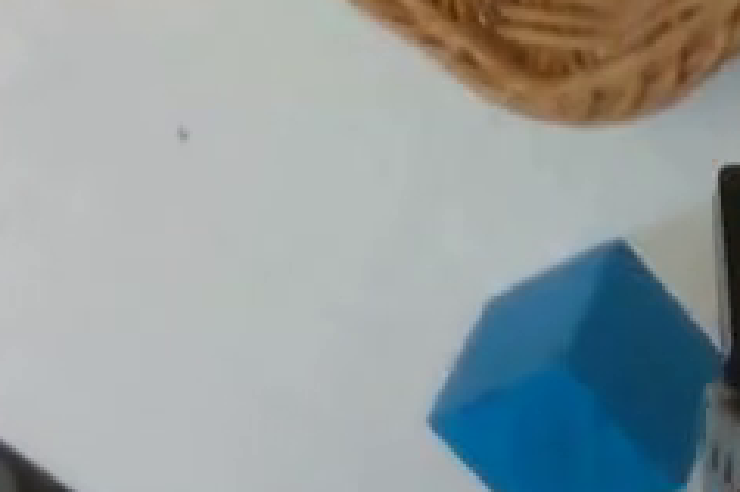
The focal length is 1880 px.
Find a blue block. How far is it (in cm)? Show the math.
Location: (567, 406)
Endpoints: (484, 481), (681, 311)
Size in pixels = sqrt((681 - 484)**2 + (481 - 311)**2) = 260 px
Real size ~ 6.8 cm
Depth = focal length * real size / size in pixels = 1880 * 6.8 / 260 = 49.2 cm
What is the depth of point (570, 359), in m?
0.455
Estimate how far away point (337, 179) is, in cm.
50.9
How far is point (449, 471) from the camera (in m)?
0.562
